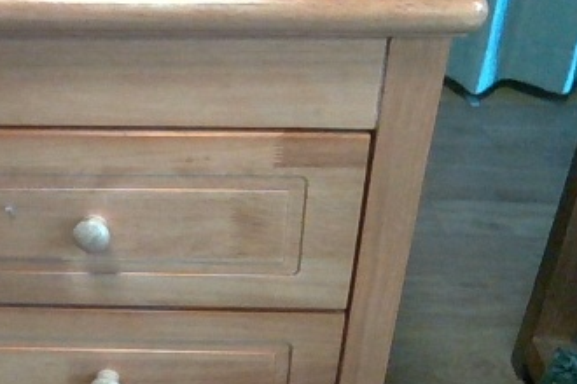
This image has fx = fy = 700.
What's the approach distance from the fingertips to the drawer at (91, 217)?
34.0 cm

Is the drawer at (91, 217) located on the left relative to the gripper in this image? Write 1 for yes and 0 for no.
1

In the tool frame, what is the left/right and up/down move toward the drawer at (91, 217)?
left: 7.5 cm, then down: 17.9 cm

